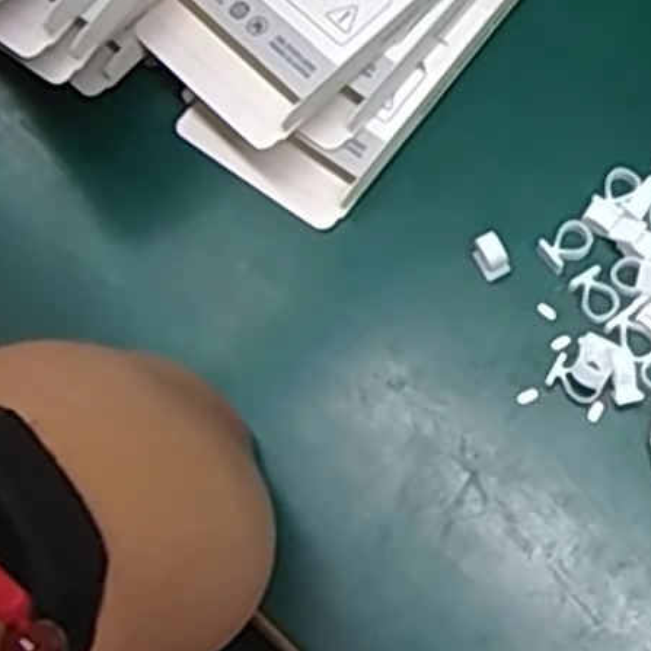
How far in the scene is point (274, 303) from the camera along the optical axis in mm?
379

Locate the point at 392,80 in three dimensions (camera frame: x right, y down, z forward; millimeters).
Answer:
(23, -86, 368)

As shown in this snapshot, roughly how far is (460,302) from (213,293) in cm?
8.8

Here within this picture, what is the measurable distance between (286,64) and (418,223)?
0.07 meters

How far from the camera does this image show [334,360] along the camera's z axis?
0.37 meters

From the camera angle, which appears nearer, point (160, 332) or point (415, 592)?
point (415, 592)

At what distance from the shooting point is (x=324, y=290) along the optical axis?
1.237ft

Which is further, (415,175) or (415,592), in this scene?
(415,175)

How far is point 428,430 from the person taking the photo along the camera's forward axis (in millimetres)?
356

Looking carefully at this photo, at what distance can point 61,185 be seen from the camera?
1.308 ft

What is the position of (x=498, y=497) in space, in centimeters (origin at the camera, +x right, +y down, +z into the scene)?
(5.6, 5.5, 34.7)

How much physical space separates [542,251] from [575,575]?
107mm

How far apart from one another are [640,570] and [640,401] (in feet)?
0.17

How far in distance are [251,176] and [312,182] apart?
0.079 feet

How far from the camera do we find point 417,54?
0.37 meters

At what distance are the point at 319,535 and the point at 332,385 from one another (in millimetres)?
49

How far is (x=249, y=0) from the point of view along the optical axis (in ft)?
1.19

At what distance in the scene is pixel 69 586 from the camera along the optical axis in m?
0.17

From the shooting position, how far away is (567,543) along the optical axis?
0.34 meters

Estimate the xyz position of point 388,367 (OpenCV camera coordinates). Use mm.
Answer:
(22, 14, 364)
